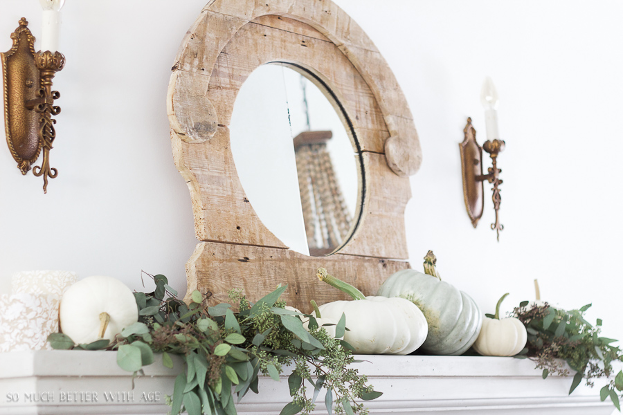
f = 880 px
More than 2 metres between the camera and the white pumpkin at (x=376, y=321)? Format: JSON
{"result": false}
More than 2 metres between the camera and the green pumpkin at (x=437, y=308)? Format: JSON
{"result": false}
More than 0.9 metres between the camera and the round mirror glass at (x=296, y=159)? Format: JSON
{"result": true}
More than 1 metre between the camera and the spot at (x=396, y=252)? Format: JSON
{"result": true}
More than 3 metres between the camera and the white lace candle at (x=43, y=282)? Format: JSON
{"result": false}
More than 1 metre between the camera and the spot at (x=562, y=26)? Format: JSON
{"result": true}
